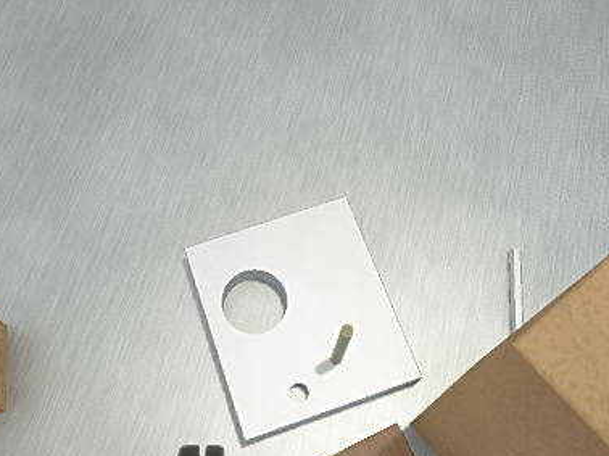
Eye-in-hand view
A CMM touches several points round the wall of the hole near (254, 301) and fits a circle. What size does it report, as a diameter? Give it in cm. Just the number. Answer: 2.7
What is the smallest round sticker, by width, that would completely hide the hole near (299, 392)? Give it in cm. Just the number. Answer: 0.8
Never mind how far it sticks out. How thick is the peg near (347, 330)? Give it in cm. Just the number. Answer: 0.5
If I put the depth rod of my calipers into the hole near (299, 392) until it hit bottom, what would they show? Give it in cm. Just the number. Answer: 0.9
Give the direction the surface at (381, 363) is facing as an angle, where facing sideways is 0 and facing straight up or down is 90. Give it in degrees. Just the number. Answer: 90
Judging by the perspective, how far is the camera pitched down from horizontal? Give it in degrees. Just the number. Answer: 69
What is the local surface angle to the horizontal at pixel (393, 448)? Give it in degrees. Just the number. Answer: 0
